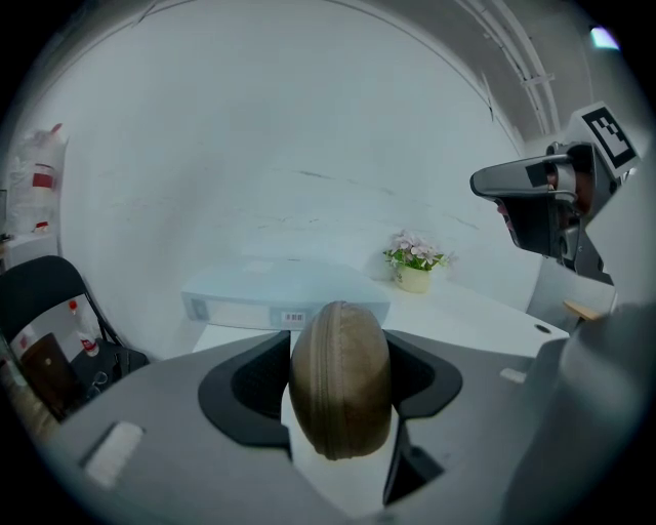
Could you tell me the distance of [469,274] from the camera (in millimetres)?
747

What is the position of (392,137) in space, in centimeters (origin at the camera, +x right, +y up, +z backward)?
(21.5, 42.4, -42.9)

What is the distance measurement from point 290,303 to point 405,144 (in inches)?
24.80

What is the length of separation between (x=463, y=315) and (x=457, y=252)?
0.459m

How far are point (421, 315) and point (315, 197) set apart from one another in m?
0.414

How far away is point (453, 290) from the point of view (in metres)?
0.537

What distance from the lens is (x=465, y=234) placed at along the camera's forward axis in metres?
0.654

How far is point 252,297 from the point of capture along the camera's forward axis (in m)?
0.198

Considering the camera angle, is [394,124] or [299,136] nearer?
[299,136]

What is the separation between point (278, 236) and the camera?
16.11 inches

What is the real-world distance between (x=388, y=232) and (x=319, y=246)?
0.248 m

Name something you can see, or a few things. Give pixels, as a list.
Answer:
- case (339, 377)

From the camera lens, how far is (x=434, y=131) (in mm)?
468

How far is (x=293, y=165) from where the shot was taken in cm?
37.5

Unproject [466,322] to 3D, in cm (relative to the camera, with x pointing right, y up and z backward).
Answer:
(35.3, -15.9, -30.5)

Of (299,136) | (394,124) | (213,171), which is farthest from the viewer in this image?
(394,124)

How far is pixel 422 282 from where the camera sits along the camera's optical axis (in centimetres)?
45.9

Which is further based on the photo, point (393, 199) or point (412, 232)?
point (412, 232)
